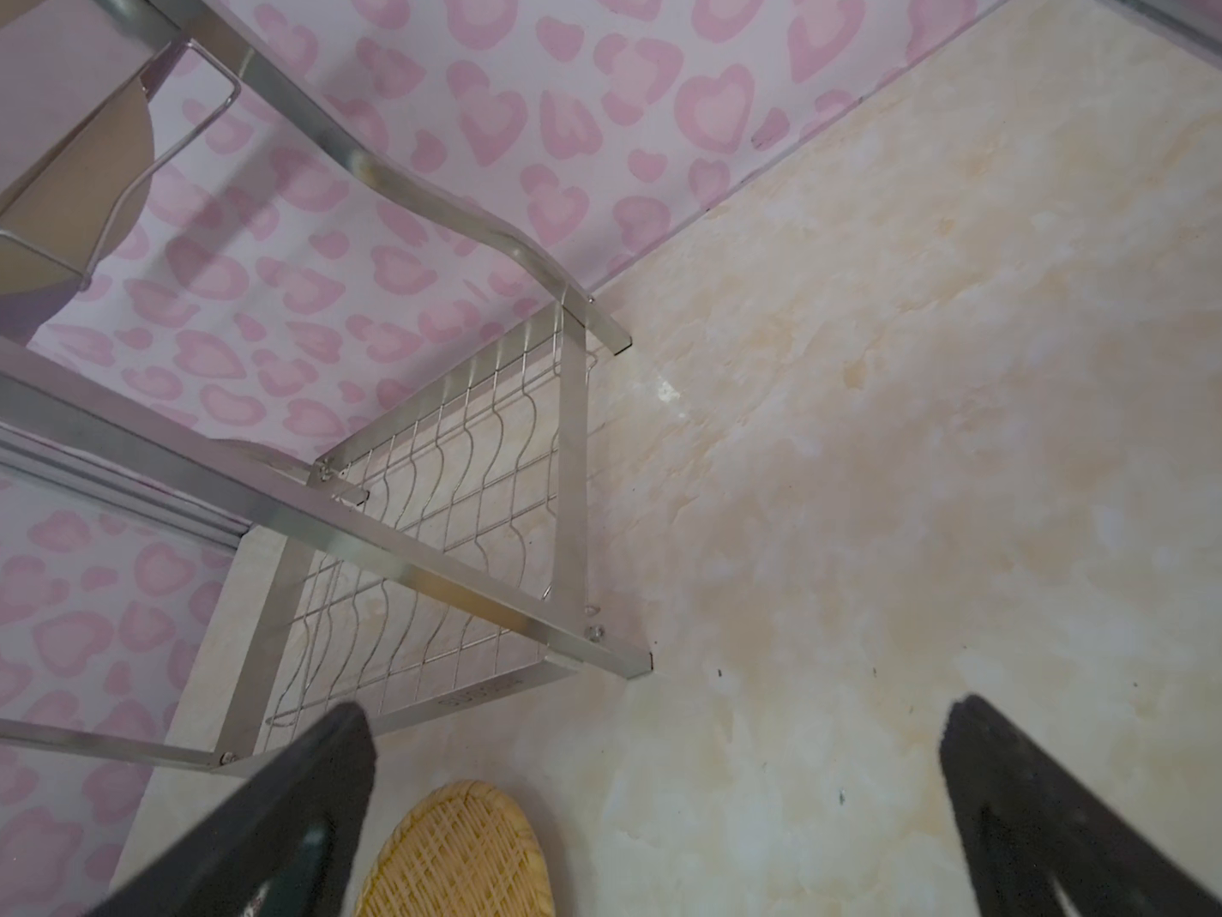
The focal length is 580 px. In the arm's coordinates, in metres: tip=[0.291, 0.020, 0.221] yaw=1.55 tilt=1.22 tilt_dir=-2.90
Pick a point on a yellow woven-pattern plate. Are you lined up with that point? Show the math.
Yellow woven-pattern plate: pixel (460, 861)
Where the gripper would land, going straight down: (965, 831)
Offset right in the image ≈ -0.287 m
Offset up in the image ≈ -0.007 m
Image right, in the arm's axes = (cos(yaw), sin(yaw)) = (cos(1.55), sin(1.55)) = (0.021, 1.000)
Image up, in the arm's axes = (-sin(yaw), cos(yaw)) = (-1.000, 0.021)
Move = offset right · image right + offset up · image up = -0.287 · (0.021, 1.000) + (-0.007) · (-1.000, 0.021) = (0.001, -0.287) m
Target = tip + move = (0.291, 0.020) + (0.001, -0.287) = (0.292, -0.267) m
Length of the move = √(0.001² + (-0.287)²) = 0.287 m
Lined up (within 0.02 m)? 0.287 ≥ 0.02, so no
